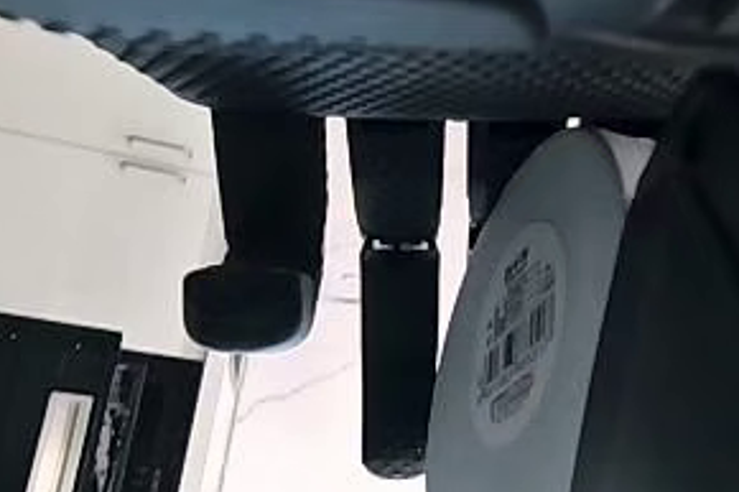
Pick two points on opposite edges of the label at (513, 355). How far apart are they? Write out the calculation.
Physical span ~ 2.9 cm
Endpoints: (499, 444), (536, 222)
Apparent span = sqrt((536 - 499)**2 + (444 - 222)**2) = 225 px
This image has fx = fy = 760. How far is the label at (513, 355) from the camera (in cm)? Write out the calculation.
Depth = focal length * physical span / apparent span = 760 * 2.9 / 225 = 9.8 cm
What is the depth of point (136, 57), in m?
0.083
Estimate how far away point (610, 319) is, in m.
0.063
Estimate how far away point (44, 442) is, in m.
1.240
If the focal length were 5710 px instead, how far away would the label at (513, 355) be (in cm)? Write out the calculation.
Depth = focal length * physical span / apparent span = 5710 * 2.9 / 225 = 73.6 cm
